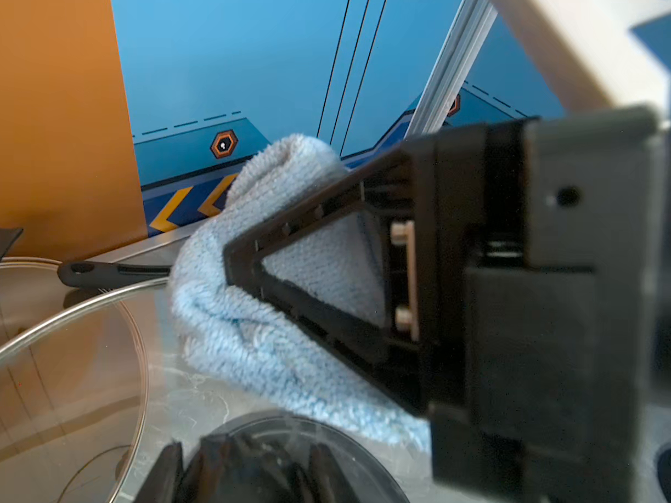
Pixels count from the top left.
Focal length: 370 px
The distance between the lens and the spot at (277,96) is 547 millimetres.
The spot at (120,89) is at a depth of 381 millimetres.
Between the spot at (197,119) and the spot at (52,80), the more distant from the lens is the spot at (197,119).
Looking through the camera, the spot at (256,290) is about 125 millimetres away.
